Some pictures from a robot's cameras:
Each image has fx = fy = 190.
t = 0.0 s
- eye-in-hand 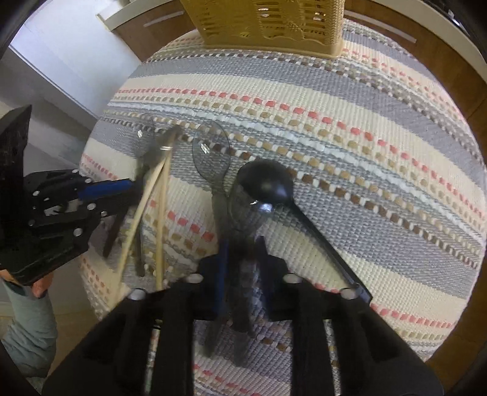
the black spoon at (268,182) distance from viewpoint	12.0 centimetres
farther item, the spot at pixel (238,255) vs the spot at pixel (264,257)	The spot at pixel (238,255)
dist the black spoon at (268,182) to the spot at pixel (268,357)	13.7 centimetres
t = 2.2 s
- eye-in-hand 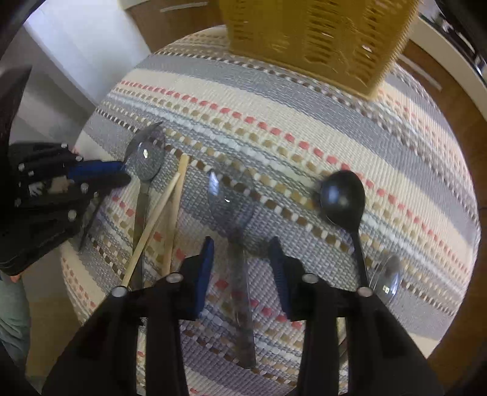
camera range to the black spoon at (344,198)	13.0 centimetres
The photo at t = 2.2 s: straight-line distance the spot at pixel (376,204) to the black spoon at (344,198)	4.0 centimetres
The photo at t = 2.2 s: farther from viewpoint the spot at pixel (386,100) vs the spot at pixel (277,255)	The spot at pixel (386,100)
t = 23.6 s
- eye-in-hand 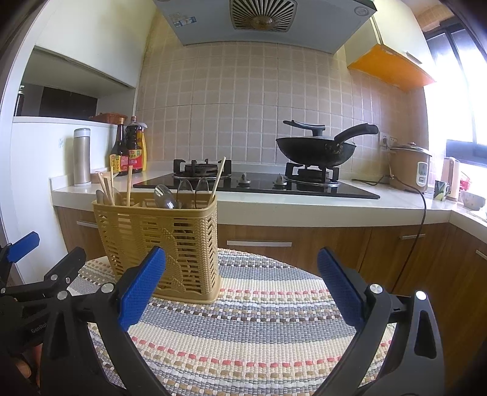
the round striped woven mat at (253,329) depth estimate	19.1 centimetres
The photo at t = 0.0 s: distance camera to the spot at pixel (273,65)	16.1 centimetres
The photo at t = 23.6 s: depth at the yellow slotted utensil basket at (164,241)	20.5 centimetres
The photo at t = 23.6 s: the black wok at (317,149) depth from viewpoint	54.3 centimetres
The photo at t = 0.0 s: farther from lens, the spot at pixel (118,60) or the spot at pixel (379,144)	The spot at pixel (118,60)
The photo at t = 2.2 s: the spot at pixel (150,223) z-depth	15.2 centimetres
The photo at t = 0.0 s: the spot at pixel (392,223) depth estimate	10.6 centimetres
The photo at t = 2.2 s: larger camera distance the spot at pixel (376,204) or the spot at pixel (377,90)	The spot at pixel (377,90)
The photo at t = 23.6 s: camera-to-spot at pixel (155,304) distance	21.8 centimetres
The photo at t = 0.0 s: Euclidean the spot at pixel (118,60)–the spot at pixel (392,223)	74.9 centimetres
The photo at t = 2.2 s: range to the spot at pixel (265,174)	15.0 centimetres
